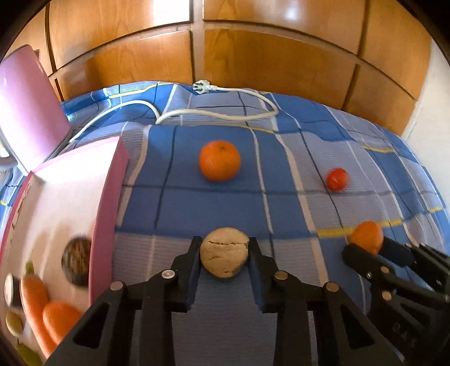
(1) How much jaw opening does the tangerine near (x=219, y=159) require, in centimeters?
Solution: 3.8
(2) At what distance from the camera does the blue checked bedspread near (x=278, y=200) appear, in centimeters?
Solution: 15.6
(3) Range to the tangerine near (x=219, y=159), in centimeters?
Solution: 14.8
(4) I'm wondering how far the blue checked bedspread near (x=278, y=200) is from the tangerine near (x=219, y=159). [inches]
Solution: 2.6
